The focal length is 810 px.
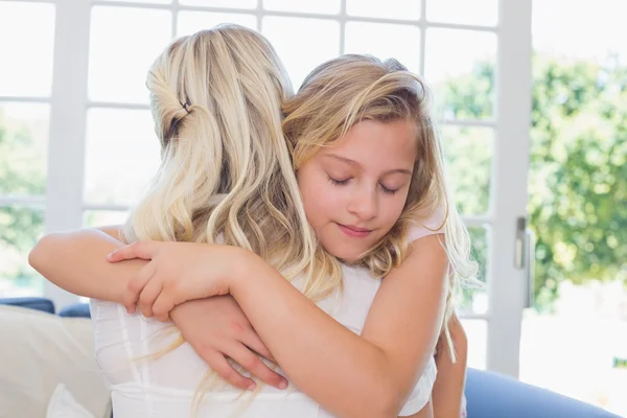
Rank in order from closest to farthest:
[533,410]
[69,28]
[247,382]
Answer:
[247,382] < [533,410] < [69,28]

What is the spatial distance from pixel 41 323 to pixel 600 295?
7.02m

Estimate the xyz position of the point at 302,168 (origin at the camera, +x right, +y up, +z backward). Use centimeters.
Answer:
(-2, 6, -126)

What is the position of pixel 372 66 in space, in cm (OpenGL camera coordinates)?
(9, 22, -127)

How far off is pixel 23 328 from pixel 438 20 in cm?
183

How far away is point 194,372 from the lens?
1.17m

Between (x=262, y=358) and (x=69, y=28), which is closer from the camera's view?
(x=262, y=358)

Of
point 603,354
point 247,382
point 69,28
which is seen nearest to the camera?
point 247,382

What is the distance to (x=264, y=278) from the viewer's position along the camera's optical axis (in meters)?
1.08

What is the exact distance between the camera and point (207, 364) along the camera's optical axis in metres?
1.17

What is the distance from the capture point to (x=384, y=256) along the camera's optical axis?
1.27 metres

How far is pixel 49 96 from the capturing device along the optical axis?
275 centimetres

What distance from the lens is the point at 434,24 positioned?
291cm

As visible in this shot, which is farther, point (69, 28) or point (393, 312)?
point (69, 28)

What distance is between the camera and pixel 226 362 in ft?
3.70

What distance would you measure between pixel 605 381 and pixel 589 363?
0.54m

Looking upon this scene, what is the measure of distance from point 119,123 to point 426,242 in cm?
176

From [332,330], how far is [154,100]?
1.60 feet

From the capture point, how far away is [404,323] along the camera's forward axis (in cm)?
115

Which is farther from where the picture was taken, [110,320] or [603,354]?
[603,354]

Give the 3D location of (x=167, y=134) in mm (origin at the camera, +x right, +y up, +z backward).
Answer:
(-232, 119, -1298)

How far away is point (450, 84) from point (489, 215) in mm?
547

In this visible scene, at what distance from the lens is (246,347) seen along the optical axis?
115 cm
